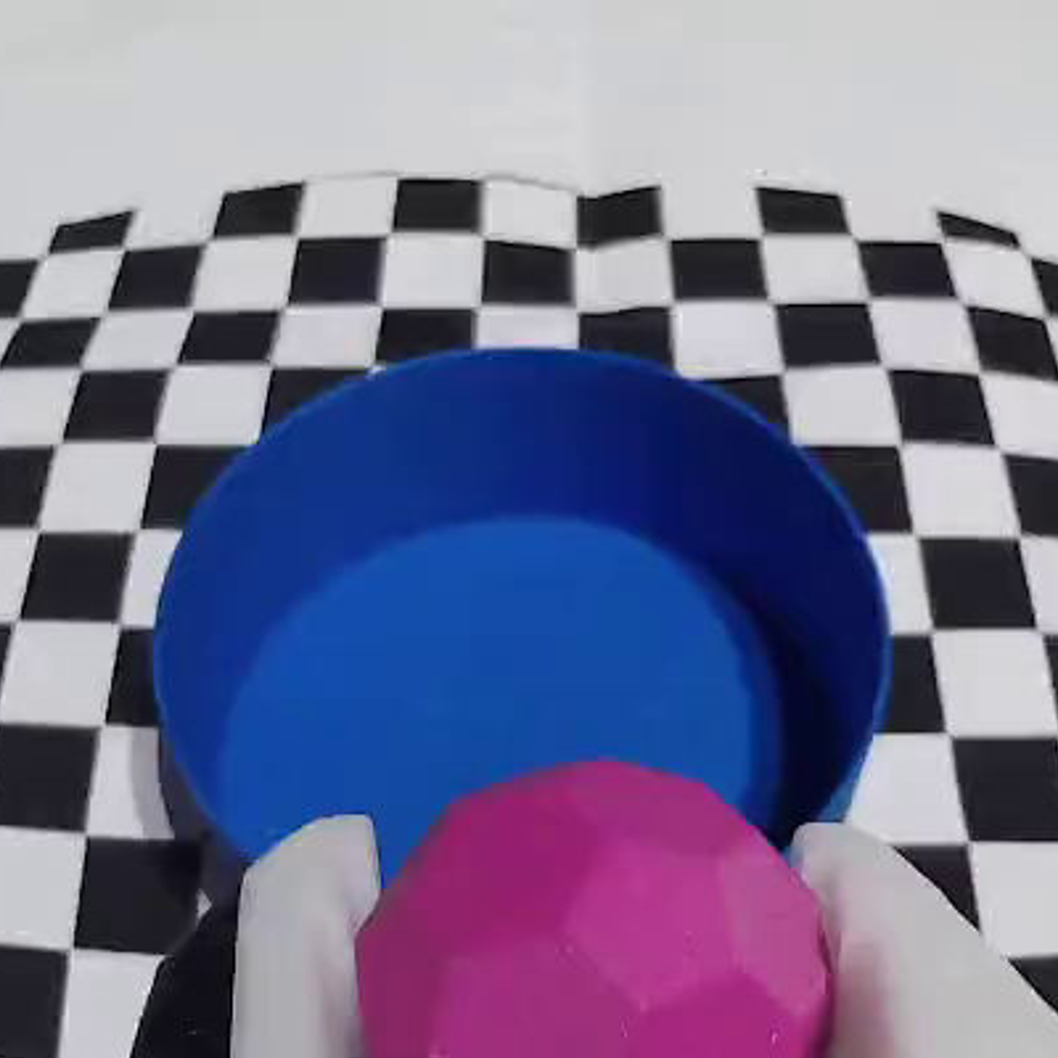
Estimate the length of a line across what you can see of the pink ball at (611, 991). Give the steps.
Actual span ≈ 3.5 cm
Edges: (358, 941), (825, 1034)
Apparent span = √((825 − 358)² + (1034 − 941)²) = 476 px
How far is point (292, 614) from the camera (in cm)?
23.7
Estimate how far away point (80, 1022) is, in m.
0.192
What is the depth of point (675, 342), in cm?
28.6
